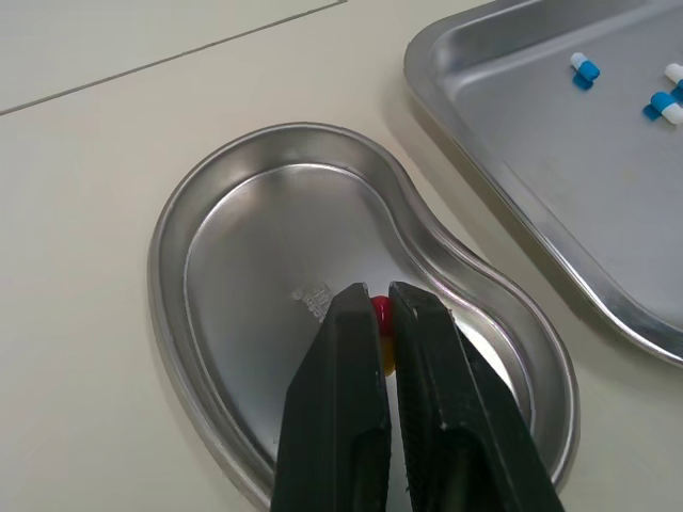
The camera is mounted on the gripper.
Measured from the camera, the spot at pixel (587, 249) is 17.8 cm away.
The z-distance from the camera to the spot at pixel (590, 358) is 15.1 cm.
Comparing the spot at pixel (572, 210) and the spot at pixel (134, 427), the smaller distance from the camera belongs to the spot at pixel (134, 427).
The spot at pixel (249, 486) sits 12.2 cm from the camera.
